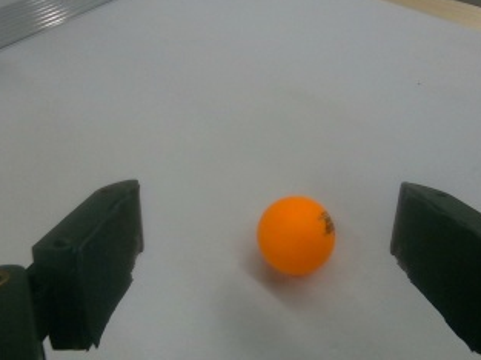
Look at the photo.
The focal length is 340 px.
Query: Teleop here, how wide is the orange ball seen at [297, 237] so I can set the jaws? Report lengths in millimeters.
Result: Around 37 mm, I'd say.
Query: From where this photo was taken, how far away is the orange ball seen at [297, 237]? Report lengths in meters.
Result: Estimated at 0.161 m.
